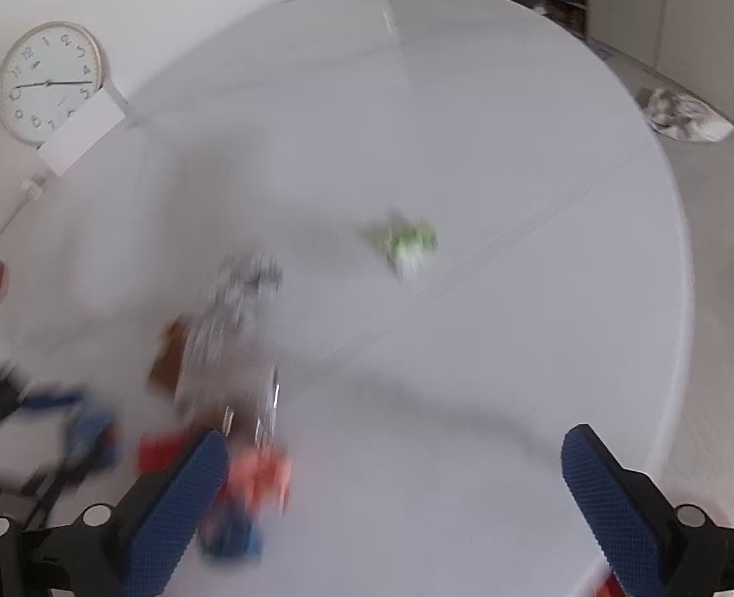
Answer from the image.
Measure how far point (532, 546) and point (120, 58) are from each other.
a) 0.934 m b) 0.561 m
a
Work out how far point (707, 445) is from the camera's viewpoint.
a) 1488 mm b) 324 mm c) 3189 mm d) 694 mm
d
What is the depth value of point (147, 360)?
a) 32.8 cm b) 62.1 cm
a
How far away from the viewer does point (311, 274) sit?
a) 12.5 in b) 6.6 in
a
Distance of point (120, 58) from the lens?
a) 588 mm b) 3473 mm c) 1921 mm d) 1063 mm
a
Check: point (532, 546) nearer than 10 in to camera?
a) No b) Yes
b
